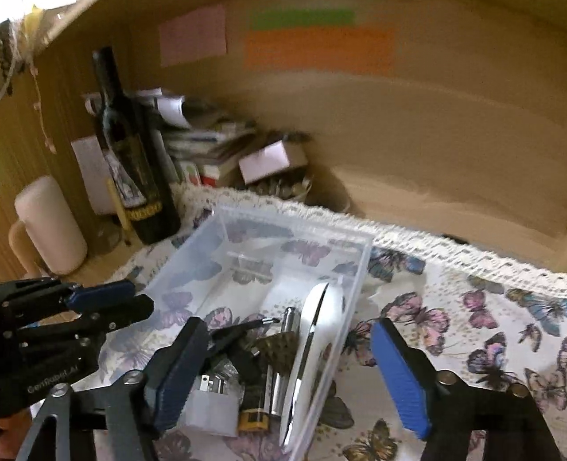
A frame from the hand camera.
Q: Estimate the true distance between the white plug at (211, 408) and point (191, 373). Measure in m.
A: Roughly 0.096 meters.
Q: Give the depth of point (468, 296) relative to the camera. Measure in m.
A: Roughly 0.246 meters.
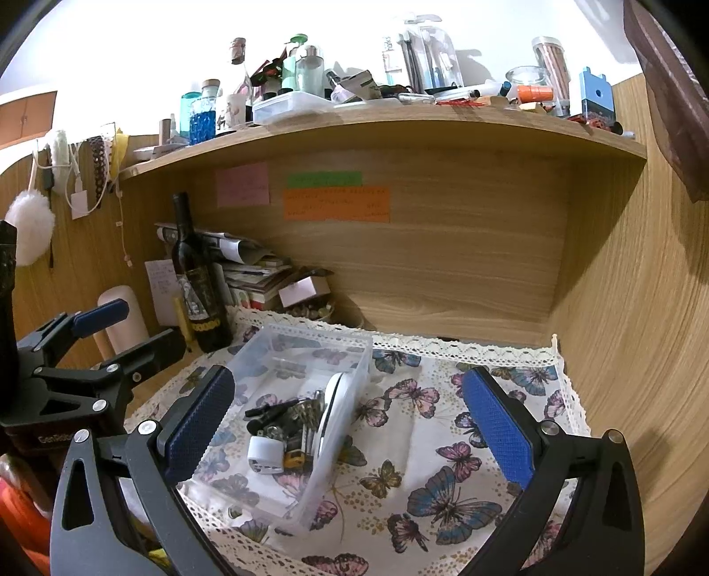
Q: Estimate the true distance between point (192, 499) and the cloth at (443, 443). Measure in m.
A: Roughly 0.287 meters.
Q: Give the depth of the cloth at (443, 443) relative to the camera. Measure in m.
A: Roughly 0.269 meters.
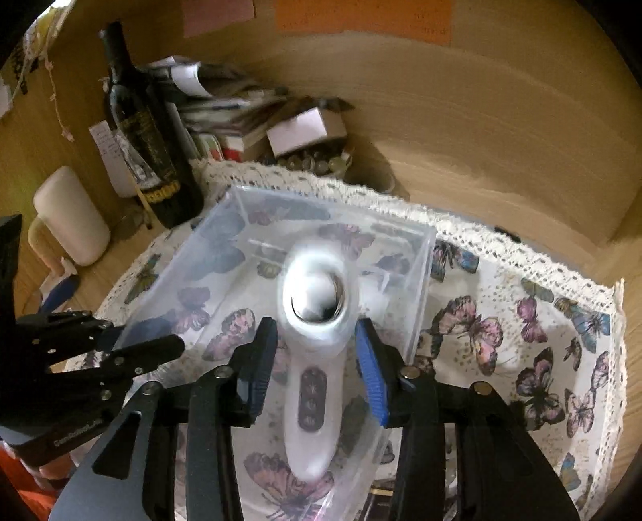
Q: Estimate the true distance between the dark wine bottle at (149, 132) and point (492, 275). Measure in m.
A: Roughly 0.386 meters.
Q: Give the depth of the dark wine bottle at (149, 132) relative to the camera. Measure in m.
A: Roughly 0.190 meters.
